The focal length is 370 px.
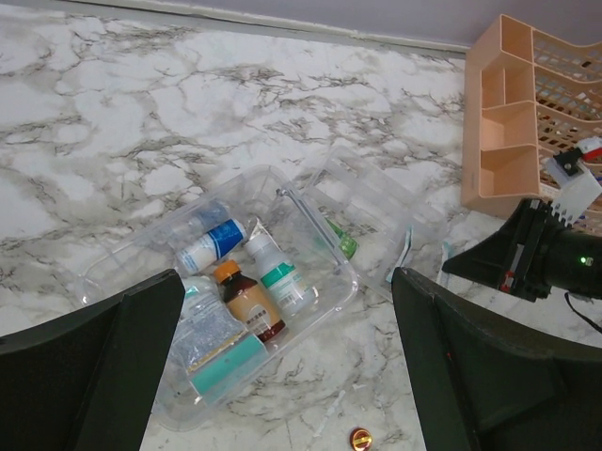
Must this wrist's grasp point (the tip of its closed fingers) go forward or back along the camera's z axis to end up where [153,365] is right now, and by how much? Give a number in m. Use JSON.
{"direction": "back", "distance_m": 0.030}

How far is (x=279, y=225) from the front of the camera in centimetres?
48.9

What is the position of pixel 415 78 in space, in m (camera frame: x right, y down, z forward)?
(0.192, -0.264, 0.635)

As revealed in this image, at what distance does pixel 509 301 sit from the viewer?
552 mm

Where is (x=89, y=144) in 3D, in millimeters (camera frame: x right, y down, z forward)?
(-267, -107, 454)

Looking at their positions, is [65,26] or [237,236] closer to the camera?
[237,236]

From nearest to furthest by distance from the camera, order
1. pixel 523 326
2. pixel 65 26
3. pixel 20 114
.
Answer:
pixel 523 326, pixel 20 114, pixel 65 26

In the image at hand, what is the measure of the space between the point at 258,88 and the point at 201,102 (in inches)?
3.42

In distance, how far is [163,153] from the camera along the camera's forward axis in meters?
0.48

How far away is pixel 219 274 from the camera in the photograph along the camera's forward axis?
0.42m

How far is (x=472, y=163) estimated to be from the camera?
58.0 cm

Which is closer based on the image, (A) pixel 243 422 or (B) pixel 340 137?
(A) pixel 243 422

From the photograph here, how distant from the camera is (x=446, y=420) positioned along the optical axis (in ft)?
0.32

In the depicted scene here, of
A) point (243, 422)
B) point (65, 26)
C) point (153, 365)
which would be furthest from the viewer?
point (65, 26)

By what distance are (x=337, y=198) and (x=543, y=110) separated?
14.34 inches

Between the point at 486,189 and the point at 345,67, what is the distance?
305 mm

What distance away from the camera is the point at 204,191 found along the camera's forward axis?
1.560ft

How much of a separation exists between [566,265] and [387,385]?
0.823 ft

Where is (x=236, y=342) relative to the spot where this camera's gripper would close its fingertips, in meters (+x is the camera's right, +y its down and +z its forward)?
(-0.064, 0.099, 0.237)

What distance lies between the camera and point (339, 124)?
0.56 m

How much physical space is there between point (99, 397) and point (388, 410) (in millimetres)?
440

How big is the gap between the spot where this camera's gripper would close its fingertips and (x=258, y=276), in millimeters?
312

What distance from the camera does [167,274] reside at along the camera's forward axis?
0.14 meters

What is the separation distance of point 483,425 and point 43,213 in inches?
18.97

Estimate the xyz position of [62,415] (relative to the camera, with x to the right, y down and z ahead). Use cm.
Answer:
(-5.0, 3.8, 7.5)

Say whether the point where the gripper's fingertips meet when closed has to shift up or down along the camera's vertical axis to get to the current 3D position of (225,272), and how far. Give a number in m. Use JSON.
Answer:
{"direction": "down", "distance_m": 0.030}

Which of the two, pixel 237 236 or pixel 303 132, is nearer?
pixel 237 236
